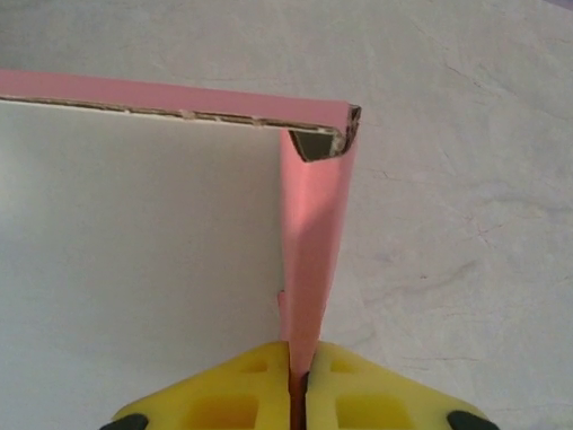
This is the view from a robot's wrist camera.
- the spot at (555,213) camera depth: 35.8 cm
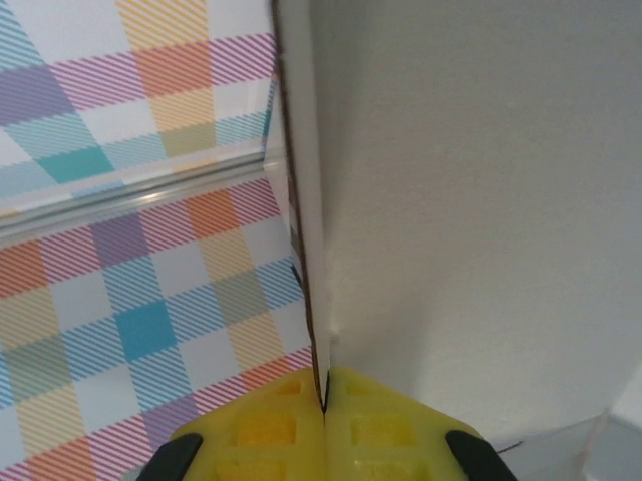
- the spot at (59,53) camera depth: 41.0 cm
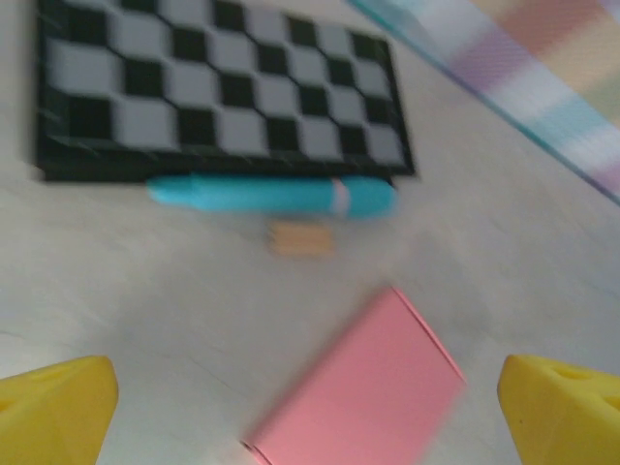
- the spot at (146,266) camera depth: 31.5 cm
